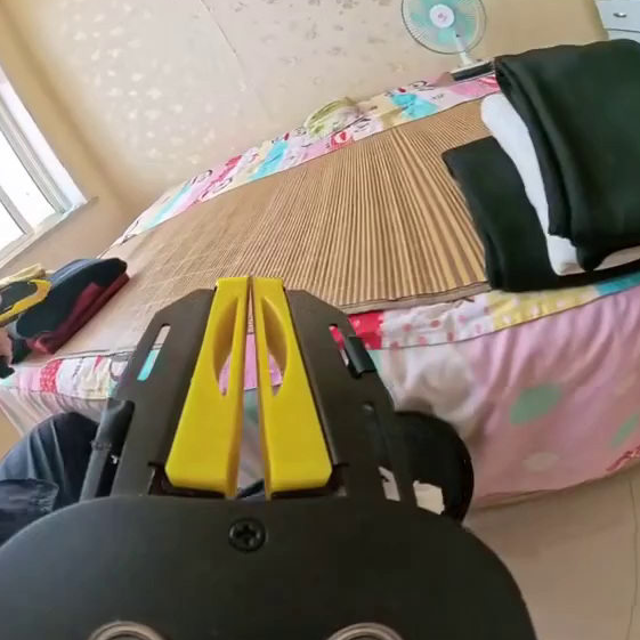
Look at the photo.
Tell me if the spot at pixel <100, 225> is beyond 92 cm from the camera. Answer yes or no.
Yes
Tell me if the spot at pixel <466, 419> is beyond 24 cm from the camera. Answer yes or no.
Yes
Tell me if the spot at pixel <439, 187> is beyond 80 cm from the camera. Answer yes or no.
No
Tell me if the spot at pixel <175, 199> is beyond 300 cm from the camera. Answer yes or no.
No
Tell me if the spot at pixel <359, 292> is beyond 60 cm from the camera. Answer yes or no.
No
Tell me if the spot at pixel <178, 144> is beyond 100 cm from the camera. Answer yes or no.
Yes
